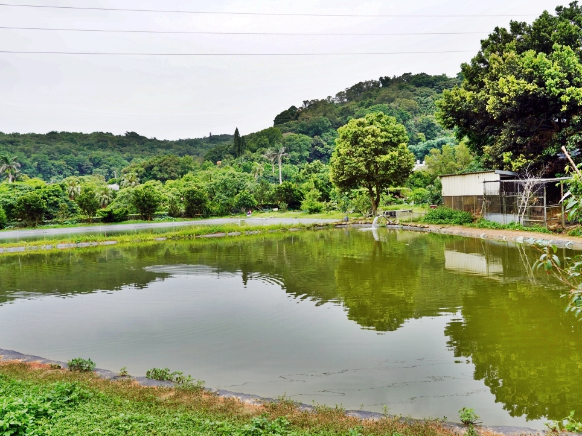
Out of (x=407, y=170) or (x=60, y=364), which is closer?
(x=60, y=364)

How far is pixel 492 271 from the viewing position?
1240cm

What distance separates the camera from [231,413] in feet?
15.4

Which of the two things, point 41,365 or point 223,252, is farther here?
point 223,252

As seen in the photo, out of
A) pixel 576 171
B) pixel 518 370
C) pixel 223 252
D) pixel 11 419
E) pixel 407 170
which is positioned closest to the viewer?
pixel 576 171

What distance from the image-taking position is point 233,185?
4861 centimetres

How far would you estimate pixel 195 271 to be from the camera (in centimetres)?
1485

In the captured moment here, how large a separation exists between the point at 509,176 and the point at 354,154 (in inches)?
382

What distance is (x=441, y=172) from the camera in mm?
42329

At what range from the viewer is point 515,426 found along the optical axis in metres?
4.53

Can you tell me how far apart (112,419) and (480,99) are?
24.1 metres

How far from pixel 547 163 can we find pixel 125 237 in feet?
78.5

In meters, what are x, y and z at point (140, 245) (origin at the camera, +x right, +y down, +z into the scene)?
(-8.22, 1.49, 23.70)

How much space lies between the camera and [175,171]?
225 feet

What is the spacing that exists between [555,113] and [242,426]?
2350 cm

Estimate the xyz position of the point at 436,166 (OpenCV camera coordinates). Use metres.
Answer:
(14.58, -5.14, 44.12)

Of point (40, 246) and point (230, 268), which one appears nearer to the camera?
point (230, 268)

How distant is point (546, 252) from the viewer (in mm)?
2345

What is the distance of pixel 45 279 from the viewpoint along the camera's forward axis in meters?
14.5

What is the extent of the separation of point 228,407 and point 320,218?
102 feet

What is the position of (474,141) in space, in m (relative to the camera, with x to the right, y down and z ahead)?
(11.41, -4.78, 27.52)

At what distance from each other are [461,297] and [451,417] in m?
5.38

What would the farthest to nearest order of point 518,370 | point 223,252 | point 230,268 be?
point 223,252, point 230,268, point 518,370
